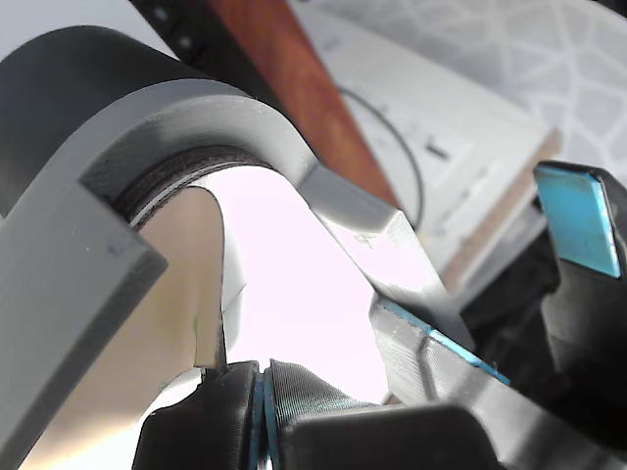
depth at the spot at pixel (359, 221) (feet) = 0.4
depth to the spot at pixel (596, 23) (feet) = 7.5
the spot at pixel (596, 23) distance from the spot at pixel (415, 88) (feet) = 3.0
